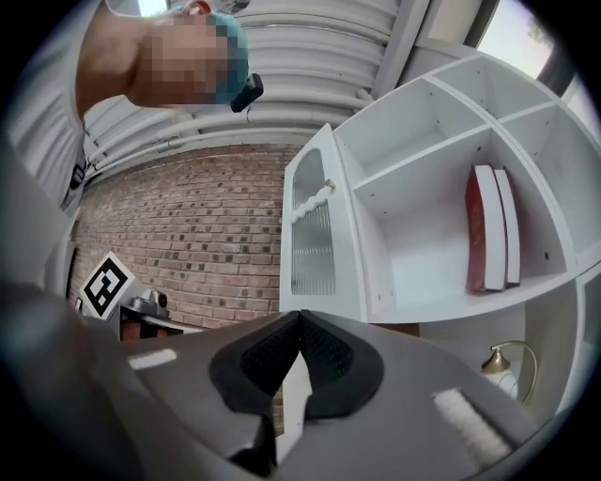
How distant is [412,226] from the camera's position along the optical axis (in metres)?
0.41

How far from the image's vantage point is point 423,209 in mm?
386

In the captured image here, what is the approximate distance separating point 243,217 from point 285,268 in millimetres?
520

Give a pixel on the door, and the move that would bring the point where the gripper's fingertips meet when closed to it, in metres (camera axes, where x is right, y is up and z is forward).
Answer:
(315,234), offset (0.054, 0.066, 0.307)

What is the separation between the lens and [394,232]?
45.1 centimetres

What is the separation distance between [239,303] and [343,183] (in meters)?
0.70

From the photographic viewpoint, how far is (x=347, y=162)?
42.7 cm

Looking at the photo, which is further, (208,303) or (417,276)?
(208,303)

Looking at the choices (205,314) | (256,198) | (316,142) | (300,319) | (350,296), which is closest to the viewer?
(300,319)

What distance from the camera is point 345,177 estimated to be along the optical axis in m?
0.38

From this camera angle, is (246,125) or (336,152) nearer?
(336,152)

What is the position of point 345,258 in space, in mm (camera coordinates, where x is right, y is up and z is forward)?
(102, -46, 311)

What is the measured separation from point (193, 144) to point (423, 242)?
1823 mm

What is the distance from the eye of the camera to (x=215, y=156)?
1.04 meters

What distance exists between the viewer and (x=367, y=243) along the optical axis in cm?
31.6

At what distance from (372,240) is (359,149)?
17.16 inches

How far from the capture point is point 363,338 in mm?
62

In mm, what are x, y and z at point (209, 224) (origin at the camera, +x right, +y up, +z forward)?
(-564, 92, 797)
